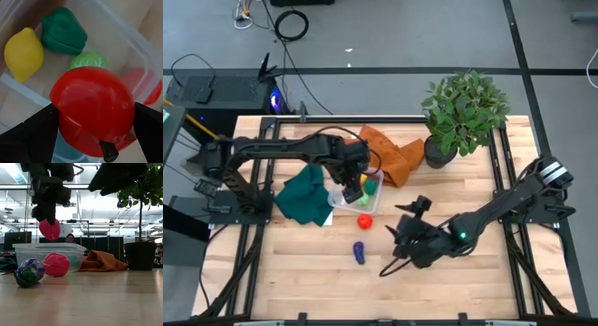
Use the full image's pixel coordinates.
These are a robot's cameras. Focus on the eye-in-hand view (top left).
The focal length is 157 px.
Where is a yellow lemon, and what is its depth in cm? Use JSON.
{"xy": [23, 54], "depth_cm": 16.7}
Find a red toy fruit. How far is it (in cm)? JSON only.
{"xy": [92, 109], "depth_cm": 8.1}
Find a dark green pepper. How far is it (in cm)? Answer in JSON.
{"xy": [63, 31], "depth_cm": 16.9}
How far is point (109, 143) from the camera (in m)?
0.082
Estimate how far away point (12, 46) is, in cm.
16.4
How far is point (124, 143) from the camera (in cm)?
9.0
